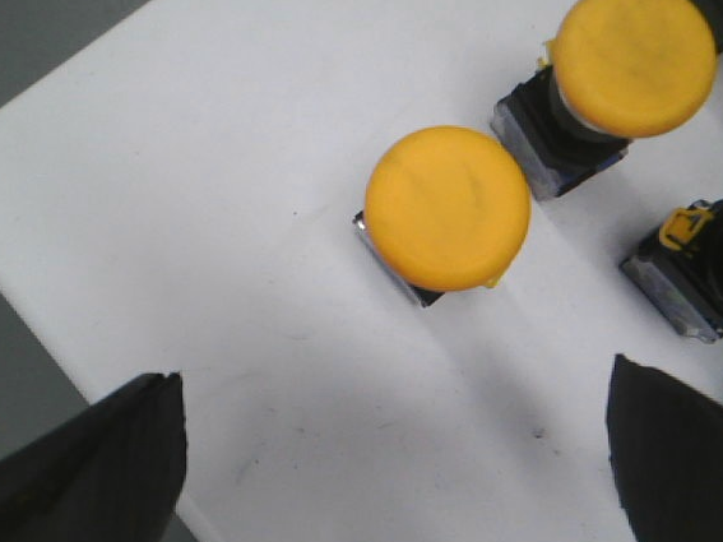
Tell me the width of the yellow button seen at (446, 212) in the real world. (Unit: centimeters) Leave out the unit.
3.7
